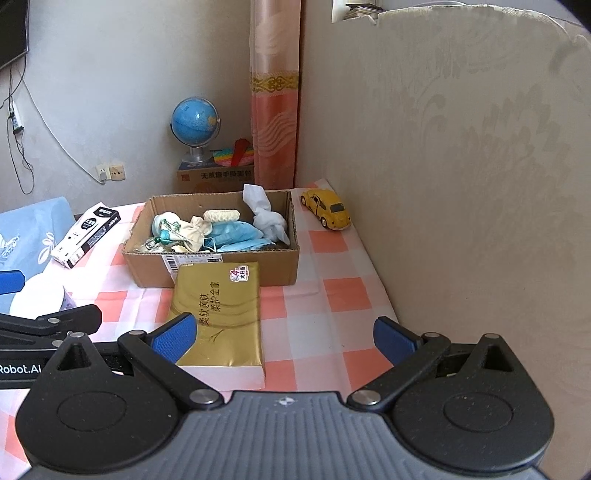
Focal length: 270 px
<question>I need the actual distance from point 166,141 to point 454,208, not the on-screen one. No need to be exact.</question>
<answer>131 centimetres.</answer>
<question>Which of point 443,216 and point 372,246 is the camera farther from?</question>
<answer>Point 372,246.</answer>
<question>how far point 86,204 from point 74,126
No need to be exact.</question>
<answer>48 centimetres.</answer>
